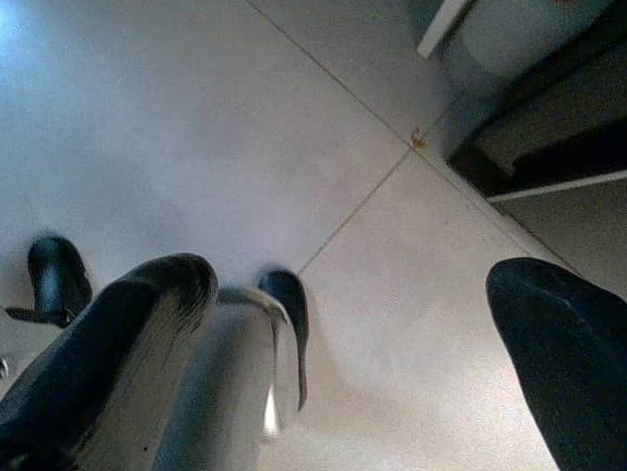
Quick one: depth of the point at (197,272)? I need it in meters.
~0.095 m
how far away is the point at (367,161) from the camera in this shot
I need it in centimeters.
~63.3 cm
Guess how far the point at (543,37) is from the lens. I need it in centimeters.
~45.9 cm
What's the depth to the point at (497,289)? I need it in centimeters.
~9.7 cm
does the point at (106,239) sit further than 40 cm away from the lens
yes
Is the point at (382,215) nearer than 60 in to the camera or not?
yes
